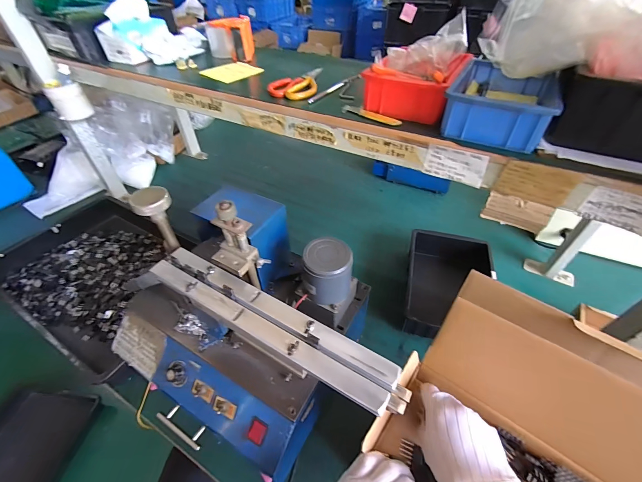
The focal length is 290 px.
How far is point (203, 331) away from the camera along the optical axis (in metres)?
0.49

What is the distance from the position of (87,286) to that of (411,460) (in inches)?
33.06

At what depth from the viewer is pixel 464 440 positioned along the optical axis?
319 mm

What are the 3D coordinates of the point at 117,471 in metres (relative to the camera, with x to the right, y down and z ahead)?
(-0.756, 0.853, 1.093)

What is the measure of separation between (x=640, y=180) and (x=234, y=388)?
23.25 inches

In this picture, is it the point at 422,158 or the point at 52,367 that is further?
the point at 52,367

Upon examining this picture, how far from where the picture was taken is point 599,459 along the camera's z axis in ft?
1.12

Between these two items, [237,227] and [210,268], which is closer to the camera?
[237,227]

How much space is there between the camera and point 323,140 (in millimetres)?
523

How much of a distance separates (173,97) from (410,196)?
2.514 ft

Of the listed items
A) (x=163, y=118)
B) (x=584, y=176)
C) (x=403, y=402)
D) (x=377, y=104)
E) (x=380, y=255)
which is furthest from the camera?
(x=163, y=118)

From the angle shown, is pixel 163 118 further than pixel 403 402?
Yes

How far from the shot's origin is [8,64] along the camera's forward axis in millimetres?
1794

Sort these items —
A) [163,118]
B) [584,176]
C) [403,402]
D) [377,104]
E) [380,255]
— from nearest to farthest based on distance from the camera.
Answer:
[403,402], [584,176], [377,104], [380,255], [163,118]

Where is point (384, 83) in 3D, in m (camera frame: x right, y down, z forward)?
(0.096, -0.239, 0.447)

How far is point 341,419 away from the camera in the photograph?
566 millimetres

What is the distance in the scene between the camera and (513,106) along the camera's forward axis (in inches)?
14.14

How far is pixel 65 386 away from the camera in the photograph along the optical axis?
1.24m

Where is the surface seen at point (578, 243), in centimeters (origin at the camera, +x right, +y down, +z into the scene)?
(61.8, 0.6, 70.8)

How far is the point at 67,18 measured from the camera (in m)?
0.68

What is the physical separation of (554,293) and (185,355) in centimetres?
91.2

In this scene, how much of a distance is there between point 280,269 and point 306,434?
290 mm

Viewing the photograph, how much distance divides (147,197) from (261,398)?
0.32 m
